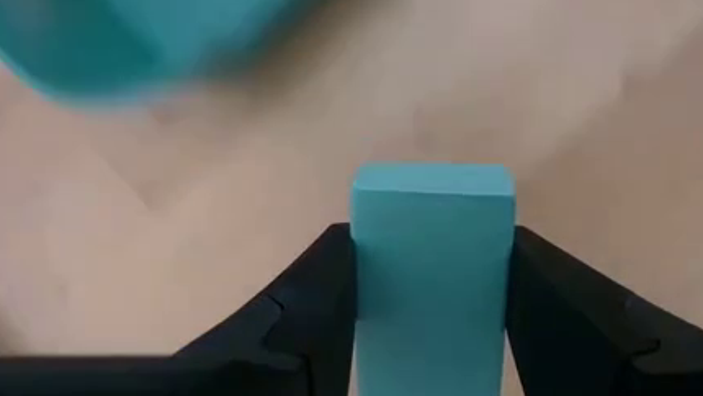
The depth gap between the point at (355, 346) and the farther point at (569, 41) is 10 cm.
The teal block at (432, 275) and the point at (595, 180) are 15 cm apart.
The teal block at (432, 275) is at a depth of 9 cm.
Seen from the camera, the point at (151, 246) lies further off than the point at (293, 310) by about 18 cm.
The distance separating the point at (293, 310) and the point at (151, 246) is roughly 20 cm.
The real-world distance between the point at (62, 40) and the point at (412, 359) is approximately 17 cm.
The estimated depth of the point at (62, 40) from the camera is 19 cm.
The camera depth at the point at (412, 359) is 10 cm.
